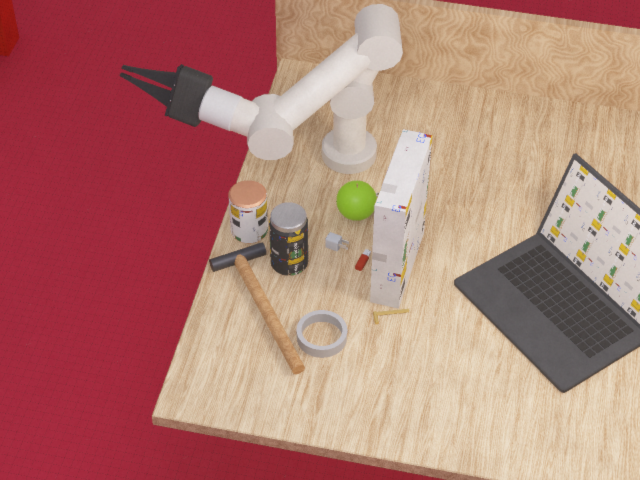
Looking at this photo, what's the depth of the spot at column 1, row 373? [m] Leave out the unit.
=> 3.39
Next, the distance between the charger @ column 335, row 242 and the laptop @ column 568, row 281. [m] Leave out the unit.
=> 0.46
What's the depth of the hammer @ column 260, row 298 in this frame? [m] Leave out the unit.
=> 2.67
Which is at a greater distance from the camera, the spot at column 215, row 211 or the charger @ column 335, row 242?
=> spot at column 215, row 211
What distance separates the hammer @ column 260, row 298 from the spot at column 554, row 231? [m] Leave out the unit.
=> 0.59
Is the gap between the camera and the laptop @ column 568, row 281 smaller than 1 meter? True or false?
=> false
In this image, is the spot at column 547, row 287 over 1.1 meters away from the camera? True or false?
=> true
Distance of the spot at column 422, row 231 from the lens? [m] Leave out the unit.
=> 2.79
